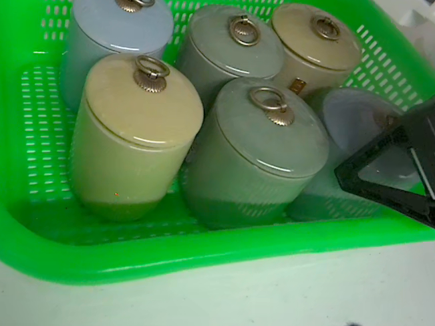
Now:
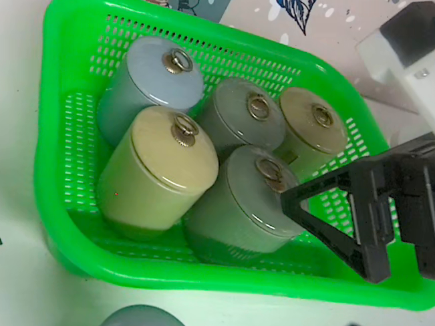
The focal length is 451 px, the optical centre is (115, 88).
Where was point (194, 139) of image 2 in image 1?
[164, 82]
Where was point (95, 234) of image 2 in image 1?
[67, 226]
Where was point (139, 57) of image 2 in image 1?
[87, 3]
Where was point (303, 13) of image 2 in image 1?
out of view
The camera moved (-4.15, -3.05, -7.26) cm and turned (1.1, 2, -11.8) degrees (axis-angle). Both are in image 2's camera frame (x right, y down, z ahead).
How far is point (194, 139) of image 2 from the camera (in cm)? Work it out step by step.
In image 1: (164, 82)
Lens distortion: small
Corrected for the turn = (164, 82) rotated by (-1.1, -2, 11.8) degrees = (148, 99)
Disparity in x = 148 - 194 = -46 px
Pixels from centre = 148 - 115 = 33 px
Depth = (focal length × move right - pixels from centre × move ahead) / disparity = (451 × (-4.15) - 33 × (-7.26)) / (-46) = (-1871.65 - (-239.58)) / (-46) = -1632.07 / (-46) = 35.5 cm
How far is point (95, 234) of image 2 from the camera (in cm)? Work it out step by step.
In image 1: (67, 226)
Lens distortion: small, but non-square pixels can throw off triangulation
Estimated depth ≈ 38.2 cm
